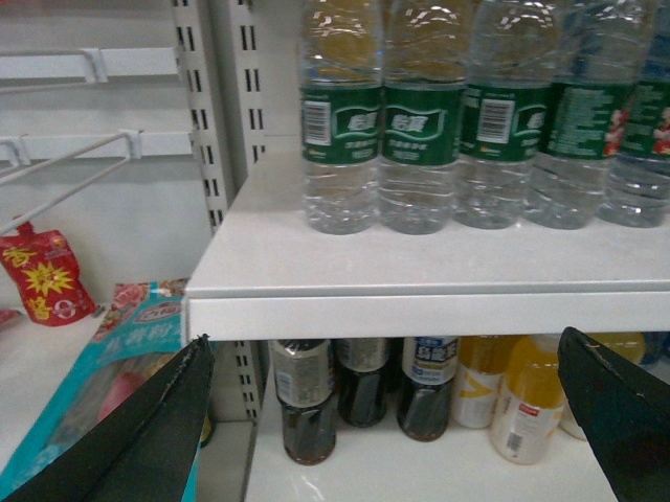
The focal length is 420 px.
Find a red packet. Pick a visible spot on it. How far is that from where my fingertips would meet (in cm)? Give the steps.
Where the fingertips would meet: at (380, 356), depth: about 10.0 cm
Red packet: at (43, 278), depth: about 60.4 cm
Ahead = object depth - fingertip depth = 60.4 - 10.0 = 50.4 cm
Right of the fingertips: about -44.6 cm
Down from the fingertips: about 0.2 cm
Straight-line distance = sqrt(ahead^2 + right^2 + down^2) = sqrt(50.4^2 + (-44.6)^2 + 0.2^2) = 67.3 cm
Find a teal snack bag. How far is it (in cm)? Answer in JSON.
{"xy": [114, 356], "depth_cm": 52.5}
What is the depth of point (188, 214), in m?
0.63
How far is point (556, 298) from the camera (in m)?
0.28
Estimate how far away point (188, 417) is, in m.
0.09
